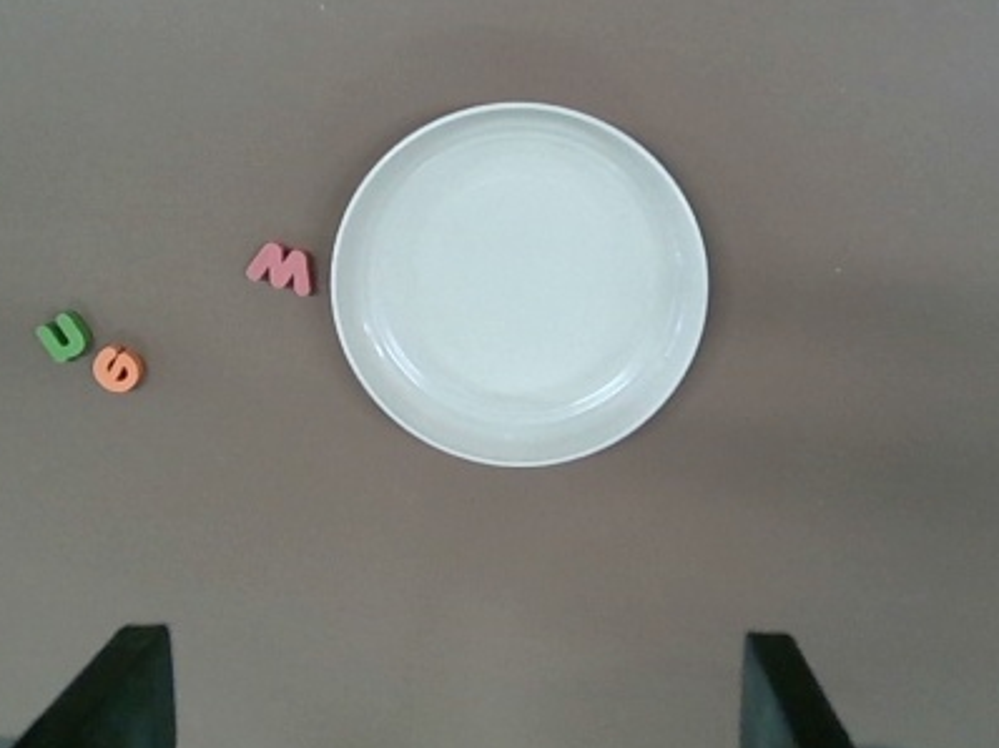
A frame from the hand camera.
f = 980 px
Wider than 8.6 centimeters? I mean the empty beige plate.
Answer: Yes
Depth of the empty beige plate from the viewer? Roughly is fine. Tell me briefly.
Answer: Looking through the camera, the empty beige plate is about 53 centimeters away.
